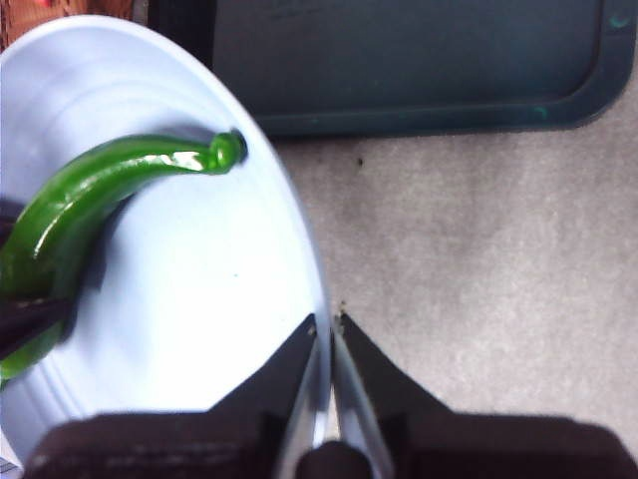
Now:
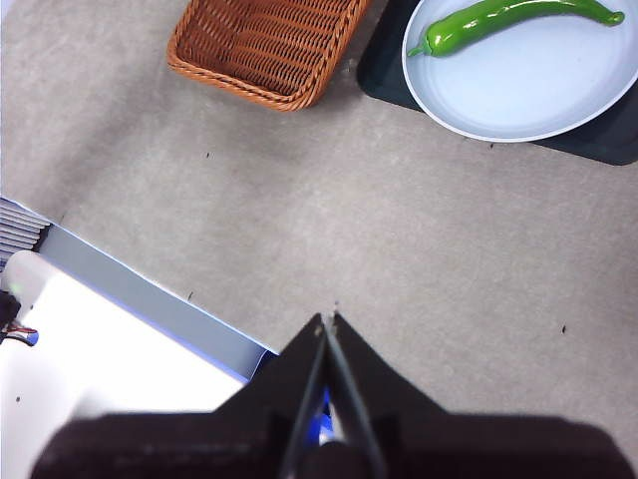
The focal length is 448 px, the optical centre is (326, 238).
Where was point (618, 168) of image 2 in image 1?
[579, 135]
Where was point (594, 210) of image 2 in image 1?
[561, 228]
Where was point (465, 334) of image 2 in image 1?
out of view
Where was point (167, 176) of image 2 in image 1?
hidden
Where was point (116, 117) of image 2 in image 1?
out of view
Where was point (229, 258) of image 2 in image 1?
hidden
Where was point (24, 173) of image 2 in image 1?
out of view
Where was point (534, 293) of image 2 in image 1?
[509, 406]
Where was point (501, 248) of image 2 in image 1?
[432, 337]
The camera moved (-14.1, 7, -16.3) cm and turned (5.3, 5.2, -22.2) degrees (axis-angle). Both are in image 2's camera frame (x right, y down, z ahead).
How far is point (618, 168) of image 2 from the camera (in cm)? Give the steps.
Match in image 1: (579, 135)
Lens distortion: small
Without the rotation = (579, 135) rotated by (-5.3, -5.2, 22.2) degrees = (538, 270)
Parallax in y = 270 - 168 = 102 px
Pixels from centre = 270 - 238 = 32 px
Depth = (focal length · move down - pixels from centre · move ahead) / parallax = (448 · 7 - 32 · (-16.3)) / 102 = (3136 - (-521.6)) / 102 = 3657.6 / 102 = 35.9 cm
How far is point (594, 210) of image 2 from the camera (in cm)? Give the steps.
Match in image 1: (561, 228)
Lens distortion: small
Without the rotation = (561, 228) rotated by (-5.3, -5.2, 22.2) degrees = (494, 347)
Parallax in y = 347 - 210 = 137 px
Pixels from centre = 347 - 238 = 109 px
Depth = (focal length · move down - pixels from centre · move ahead) / parallax = (448 · 7 - 109 · (-16.3)) / 137 = (3136 - (-1776.7)) / 137 = 4912.7 / 137 = 35.9 cm
